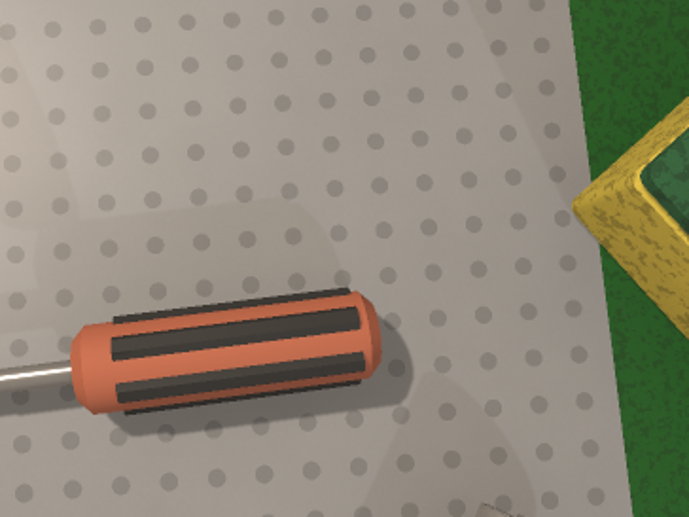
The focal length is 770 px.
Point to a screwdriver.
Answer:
[203, 355]

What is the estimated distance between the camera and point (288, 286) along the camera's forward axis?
7.81 inches

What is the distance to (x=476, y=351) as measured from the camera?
0.204m

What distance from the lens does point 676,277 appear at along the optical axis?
193 mm

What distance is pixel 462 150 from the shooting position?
0.210 m

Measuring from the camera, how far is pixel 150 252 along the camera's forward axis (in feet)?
0.637

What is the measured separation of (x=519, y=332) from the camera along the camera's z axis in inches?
8.12

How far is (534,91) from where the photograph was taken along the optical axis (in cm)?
21.5
